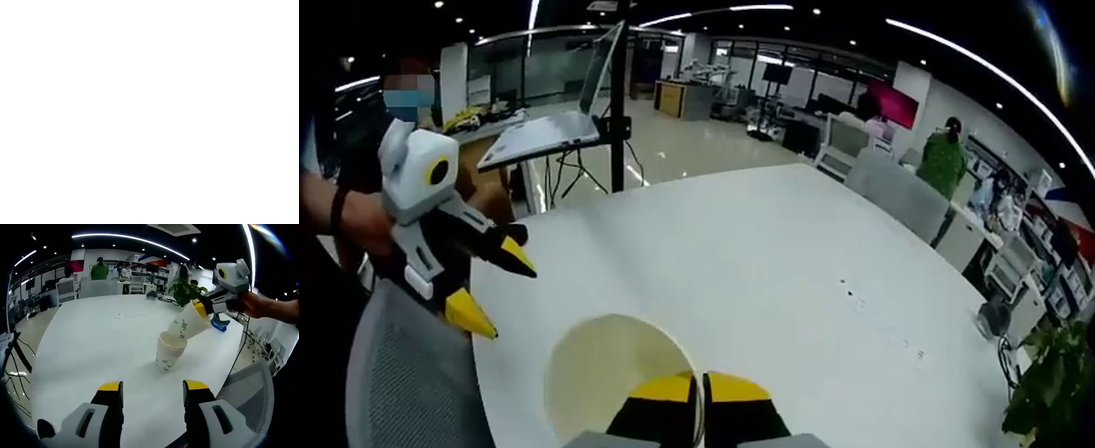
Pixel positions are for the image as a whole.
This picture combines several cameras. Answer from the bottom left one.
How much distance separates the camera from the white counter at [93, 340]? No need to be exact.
13 in
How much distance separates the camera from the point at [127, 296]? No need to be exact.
40 in
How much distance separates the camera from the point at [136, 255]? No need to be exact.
164 in
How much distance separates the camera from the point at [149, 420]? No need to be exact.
6 in
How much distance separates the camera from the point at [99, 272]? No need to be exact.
66 in
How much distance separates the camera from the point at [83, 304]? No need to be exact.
27 in
